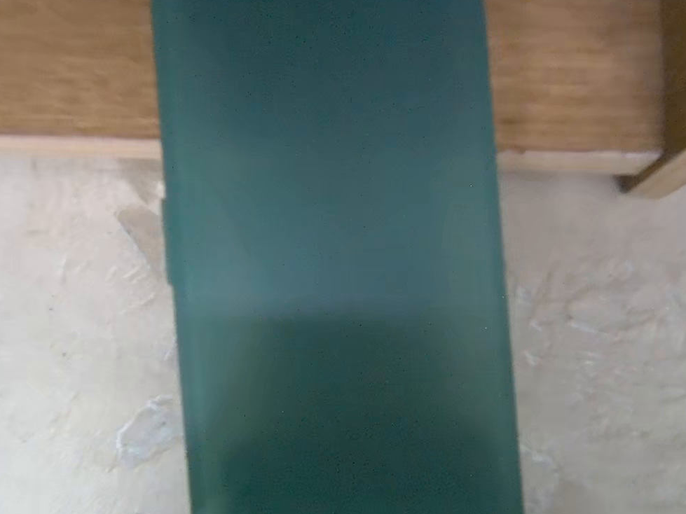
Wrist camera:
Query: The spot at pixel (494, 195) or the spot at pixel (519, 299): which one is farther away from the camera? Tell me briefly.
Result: It would be the spot at pixel (519, 299).
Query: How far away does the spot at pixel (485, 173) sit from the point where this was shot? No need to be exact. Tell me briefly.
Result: It's about 95 mm away.
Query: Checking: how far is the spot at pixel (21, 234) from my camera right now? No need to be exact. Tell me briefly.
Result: The depth is 154 mm.
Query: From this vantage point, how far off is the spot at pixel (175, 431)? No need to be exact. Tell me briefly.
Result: 135 mm.
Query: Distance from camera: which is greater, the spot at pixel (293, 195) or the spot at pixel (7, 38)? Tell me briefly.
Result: The spot at pixel (7, 38), it's more distant.
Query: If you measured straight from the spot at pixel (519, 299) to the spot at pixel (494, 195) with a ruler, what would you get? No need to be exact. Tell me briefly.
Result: About 48 mm apart.
